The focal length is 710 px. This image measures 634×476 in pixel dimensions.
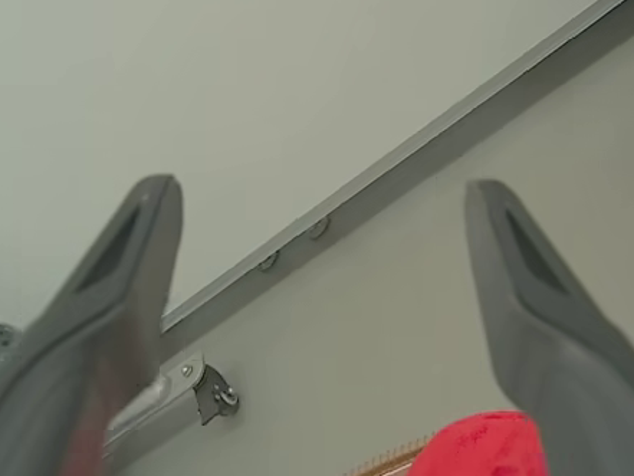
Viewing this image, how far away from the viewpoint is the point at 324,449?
769mm

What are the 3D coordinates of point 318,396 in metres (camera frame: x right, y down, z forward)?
(0.001, 0.173, 0.815)

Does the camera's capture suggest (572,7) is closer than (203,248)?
Yes

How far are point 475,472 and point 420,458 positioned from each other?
46 mm

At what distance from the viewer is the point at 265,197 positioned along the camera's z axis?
0.856m

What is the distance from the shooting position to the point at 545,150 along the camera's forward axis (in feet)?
2.501

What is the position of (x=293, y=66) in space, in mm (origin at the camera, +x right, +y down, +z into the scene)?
(-24, -183, 741)

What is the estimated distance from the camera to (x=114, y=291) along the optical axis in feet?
0.287

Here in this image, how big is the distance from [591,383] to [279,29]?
26.63 inches

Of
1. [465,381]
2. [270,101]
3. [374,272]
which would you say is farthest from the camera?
[374,272]

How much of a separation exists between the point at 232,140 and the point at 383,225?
225 mm

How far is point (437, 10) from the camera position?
711mm

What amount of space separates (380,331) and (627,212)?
0.940 feet

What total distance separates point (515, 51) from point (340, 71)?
0.192 meters

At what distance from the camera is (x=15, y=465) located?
69mm

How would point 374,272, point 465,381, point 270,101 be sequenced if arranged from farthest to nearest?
point 374,272
point 270,101
point 465,381

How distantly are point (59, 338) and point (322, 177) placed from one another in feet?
2.520

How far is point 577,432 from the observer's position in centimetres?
7.6

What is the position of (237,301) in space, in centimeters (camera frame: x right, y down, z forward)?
(-11.2, 8.8, 102.4)

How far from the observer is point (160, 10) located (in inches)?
26.97

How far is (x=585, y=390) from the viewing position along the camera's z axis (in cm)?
7.7

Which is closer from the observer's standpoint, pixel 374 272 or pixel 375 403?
pixel 375 403

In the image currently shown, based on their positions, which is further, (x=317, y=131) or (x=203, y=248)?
(x=203, y=248)
